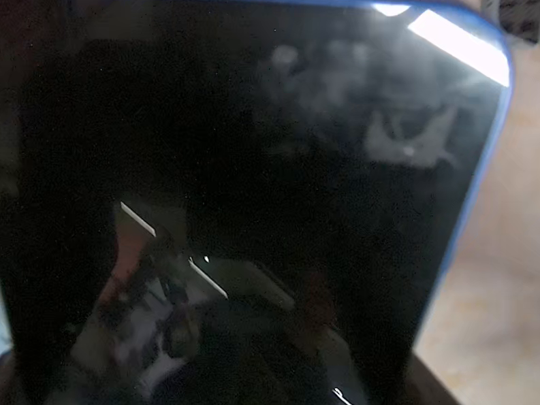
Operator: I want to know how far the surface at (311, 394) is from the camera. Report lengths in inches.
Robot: About 3.7 inches.
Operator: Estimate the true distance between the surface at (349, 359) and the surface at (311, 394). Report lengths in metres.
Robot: About 0.012 metres.
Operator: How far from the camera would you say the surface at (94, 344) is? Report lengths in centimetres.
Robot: About 8.2 centimetres.
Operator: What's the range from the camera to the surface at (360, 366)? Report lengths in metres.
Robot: About 0.089 metres.
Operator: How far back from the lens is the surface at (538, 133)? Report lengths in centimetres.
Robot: About 42.5 centimetres.
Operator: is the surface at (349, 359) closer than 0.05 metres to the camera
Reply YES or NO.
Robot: NO.
